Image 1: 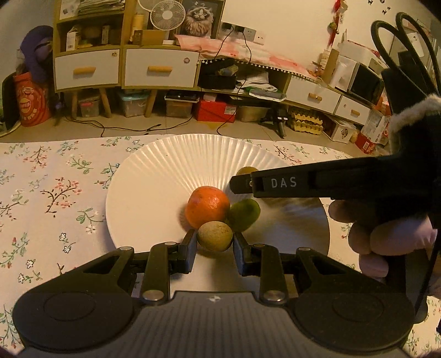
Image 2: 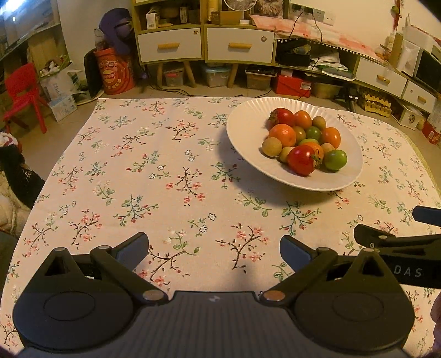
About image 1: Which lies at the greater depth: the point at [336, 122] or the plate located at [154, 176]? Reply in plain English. As for the point at [336, 122] and the plate located at [154, 176], the farther away is the point at [336, 122].
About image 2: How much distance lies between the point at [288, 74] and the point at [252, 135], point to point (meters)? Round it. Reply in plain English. The vector from the point at [288, 74] to the point at [252, 135] has a length of 1.02 m.
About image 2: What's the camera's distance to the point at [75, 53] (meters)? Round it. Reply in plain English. The point at [75, 53] lies at roughly 1.08 m from the camera.
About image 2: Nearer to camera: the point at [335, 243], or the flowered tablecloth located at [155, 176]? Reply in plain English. Comparing how far the point at [335, 243] and the flowered tablecloth located at [155, 176] are from the camera, the nearer is the point at [335, 243].
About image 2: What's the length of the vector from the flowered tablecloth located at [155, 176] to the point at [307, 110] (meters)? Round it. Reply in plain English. Between the flowered tablecloth located at [155, 176] and the point at [307, 110], the distance is 0.28 m.
